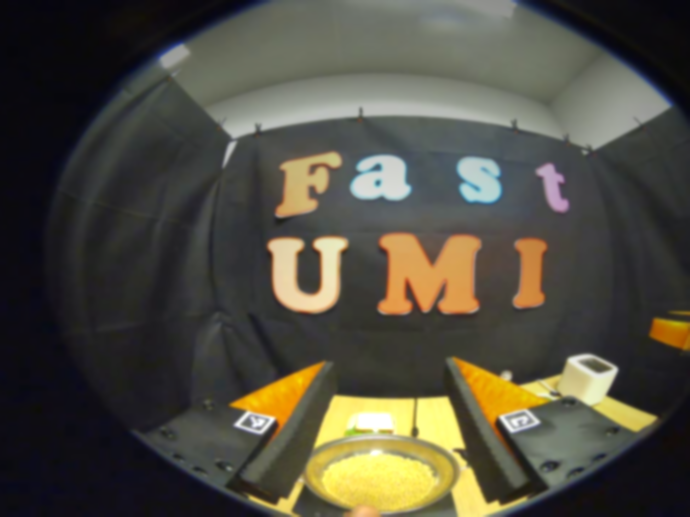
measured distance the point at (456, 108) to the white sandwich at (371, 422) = 1554 mm
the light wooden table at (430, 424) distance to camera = 500 mm
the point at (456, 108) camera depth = 879 mm
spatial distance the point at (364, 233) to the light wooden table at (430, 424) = 749 mm
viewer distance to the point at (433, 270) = 726 mm
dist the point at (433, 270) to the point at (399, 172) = 419 mm
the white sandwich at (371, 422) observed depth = 495 mm
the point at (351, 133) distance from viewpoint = 870 mm
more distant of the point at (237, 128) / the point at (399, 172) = the point at (237, 128)
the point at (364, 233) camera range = 802 mm
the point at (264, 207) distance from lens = 918 mm
